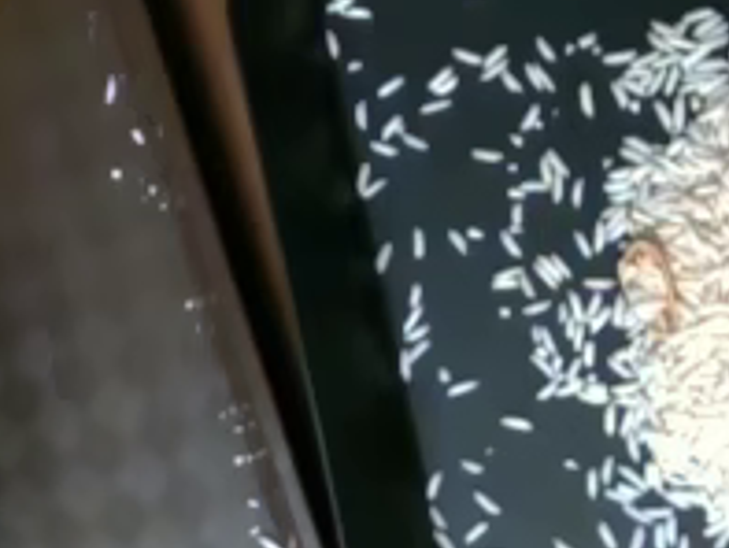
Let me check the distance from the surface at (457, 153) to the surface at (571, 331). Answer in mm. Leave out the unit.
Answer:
44
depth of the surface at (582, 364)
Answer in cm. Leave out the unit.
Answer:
27.0
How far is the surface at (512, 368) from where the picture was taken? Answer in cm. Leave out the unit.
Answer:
27.3
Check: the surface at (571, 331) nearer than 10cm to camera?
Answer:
No.
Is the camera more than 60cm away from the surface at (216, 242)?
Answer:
No.
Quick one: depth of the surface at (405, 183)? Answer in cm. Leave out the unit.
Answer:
27.4
